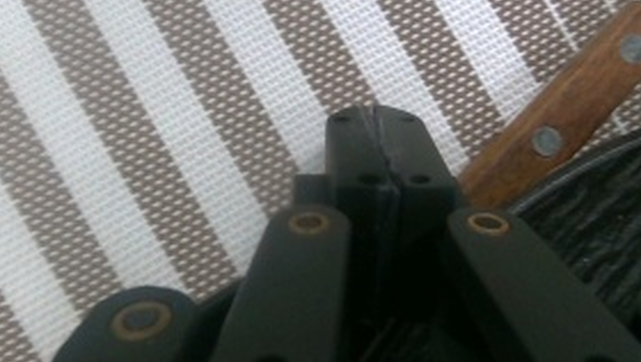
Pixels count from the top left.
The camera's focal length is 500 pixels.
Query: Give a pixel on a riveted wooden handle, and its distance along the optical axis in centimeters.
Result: (568, 122), 10 cm
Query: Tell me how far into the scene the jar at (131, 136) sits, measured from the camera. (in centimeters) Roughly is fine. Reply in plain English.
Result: This image doesn't seem to have a jar in it.
